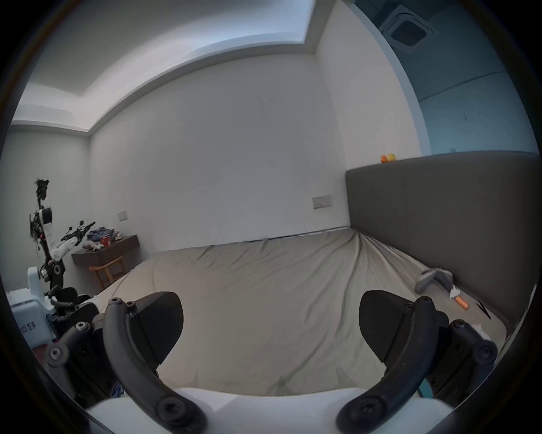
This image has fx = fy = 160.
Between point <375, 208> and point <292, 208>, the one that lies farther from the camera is point <292, 208>.
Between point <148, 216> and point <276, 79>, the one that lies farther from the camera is point <148, 216>.
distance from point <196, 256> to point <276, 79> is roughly 1.73 m
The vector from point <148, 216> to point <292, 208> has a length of 1.45 m.
